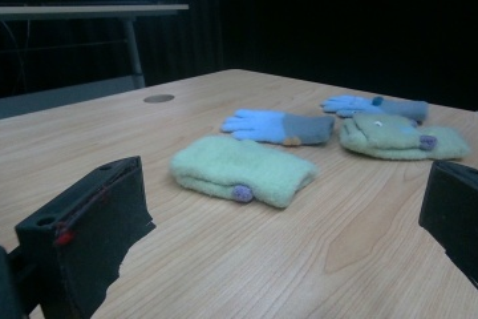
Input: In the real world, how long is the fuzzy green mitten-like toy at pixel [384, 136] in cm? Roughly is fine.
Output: Roughly 12 cm
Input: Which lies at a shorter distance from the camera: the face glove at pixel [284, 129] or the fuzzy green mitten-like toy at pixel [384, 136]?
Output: The fuzzy green mitten-like toy
